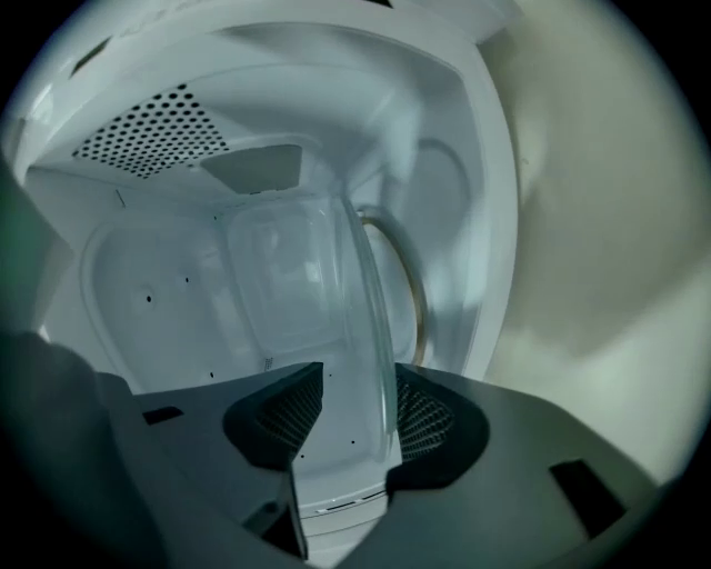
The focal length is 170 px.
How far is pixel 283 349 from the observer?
30.6 centimetres

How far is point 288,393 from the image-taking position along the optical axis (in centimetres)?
6.4

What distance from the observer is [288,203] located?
8.74 inches

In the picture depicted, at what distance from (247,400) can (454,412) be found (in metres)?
0.076

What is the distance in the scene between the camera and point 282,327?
298 mm

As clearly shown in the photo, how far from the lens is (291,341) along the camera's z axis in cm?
31.1

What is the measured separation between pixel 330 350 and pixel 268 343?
0.403 feet

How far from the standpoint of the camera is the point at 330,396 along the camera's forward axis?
23.9 cm

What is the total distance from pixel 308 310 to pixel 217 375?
0.187 metres

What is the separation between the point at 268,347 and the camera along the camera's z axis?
29.2 cm

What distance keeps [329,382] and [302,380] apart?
0.745ft

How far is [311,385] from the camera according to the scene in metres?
0.083

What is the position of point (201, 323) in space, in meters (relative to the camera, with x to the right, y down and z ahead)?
(-0.194, 0.050, 0.165)

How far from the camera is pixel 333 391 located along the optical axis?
246 millimetres

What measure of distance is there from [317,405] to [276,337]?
0.243 metres

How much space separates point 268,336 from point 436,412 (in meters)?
0.310

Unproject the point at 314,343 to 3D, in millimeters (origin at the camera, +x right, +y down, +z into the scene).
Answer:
(-83, 123, 327)

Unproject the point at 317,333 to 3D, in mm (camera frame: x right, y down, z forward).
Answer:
(-77, 101, 326)
